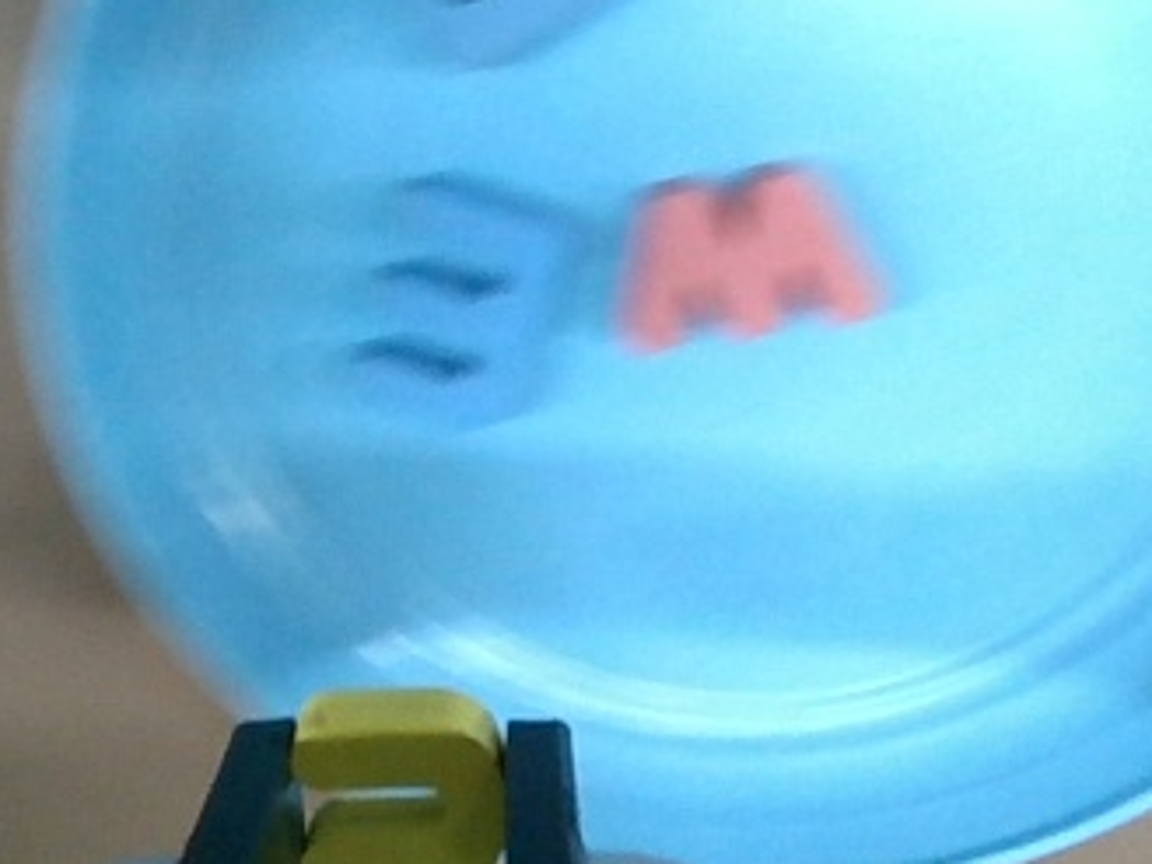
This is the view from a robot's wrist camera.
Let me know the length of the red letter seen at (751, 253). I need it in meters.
0.031 meters
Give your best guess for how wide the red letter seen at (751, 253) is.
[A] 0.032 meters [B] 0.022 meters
B
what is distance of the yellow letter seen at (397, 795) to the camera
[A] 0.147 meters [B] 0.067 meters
A
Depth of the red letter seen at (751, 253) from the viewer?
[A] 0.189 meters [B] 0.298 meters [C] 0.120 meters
A
